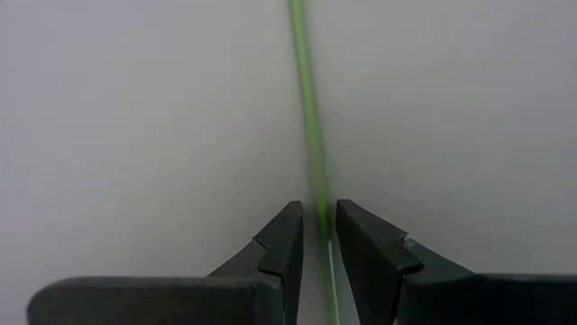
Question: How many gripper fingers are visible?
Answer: Two fingers

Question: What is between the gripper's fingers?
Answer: A thin green strip

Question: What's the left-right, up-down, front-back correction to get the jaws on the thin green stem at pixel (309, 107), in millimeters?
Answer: Left by 4mm, up by 40mm, forward by 3mm

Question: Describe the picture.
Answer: A thin green strip runs down a plain pale grey surface to between two black gripper fingers.

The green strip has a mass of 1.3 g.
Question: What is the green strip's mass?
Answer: The green strip's mass is 1.3 g.

